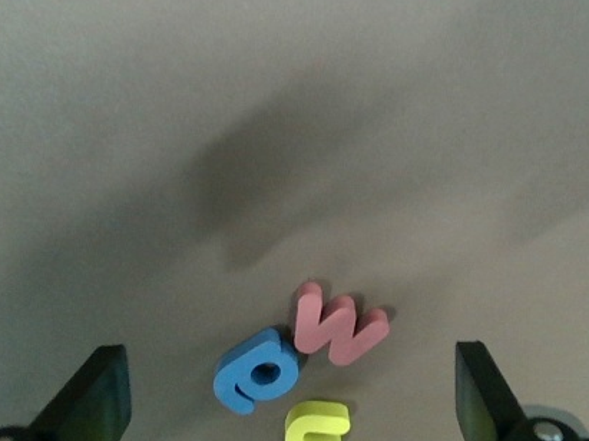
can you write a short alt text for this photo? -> a few colourful foam-like letters lie on a plain surface near a gripper's two dark fingers.
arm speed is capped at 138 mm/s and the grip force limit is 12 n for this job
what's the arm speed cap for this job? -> the arm speed is capped at 138 mm/s.
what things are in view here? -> three toy letters and two gripper fingers
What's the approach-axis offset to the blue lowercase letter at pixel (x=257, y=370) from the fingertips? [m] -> 0.044 m
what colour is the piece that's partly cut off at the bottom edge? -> it's yellow.
